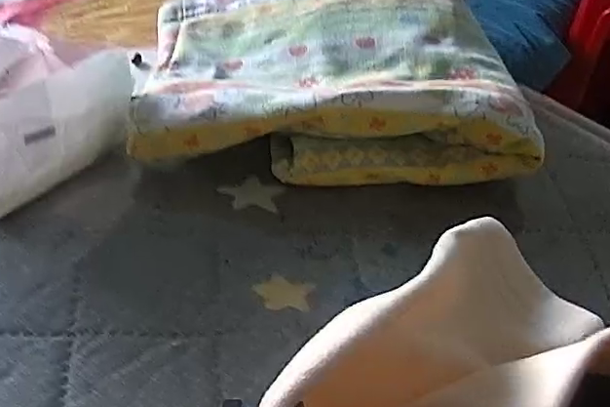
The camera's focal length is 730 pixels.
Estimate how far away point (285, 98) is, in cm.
30.4
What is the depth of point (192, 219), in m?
0.305
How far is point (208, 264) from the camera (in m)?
0.285
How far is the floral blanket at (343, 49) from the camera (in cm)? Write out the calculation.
Physical size ≈ 17.6 cm
Edges: (158, 49), (493, 49)
Size in the image = 493 − 158 = 335 px
Distance = focal length × physical size ÷ size in the image = 730 × 17.6 ÷ 335 = 38.4 cm
